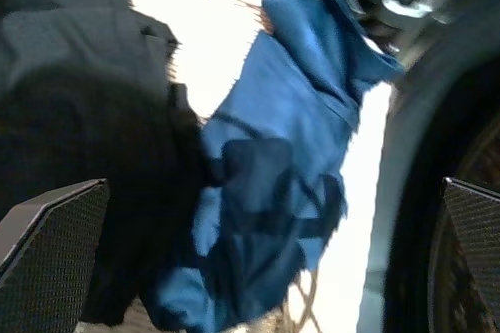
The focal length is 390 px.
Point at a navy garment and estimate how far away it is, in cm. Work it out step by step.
Location: (273, 194)
Endpoints: (200, 139), (344, 193)
Apparent span = sqrt((344 - 200)^2 + (193 - 139)^2) = 154 px
Actual span ≈ 11.0 cm
Depth = focal length * actual span / apparent span = 390 * 11.0 / 154 = 27.9 cm
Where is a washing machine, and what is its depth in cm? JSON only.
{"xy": [482, 245], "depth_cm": 9.1}
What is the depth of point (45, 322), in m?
0.079
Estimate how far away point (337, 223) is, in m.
0.278
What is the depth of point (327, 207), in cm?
27.5
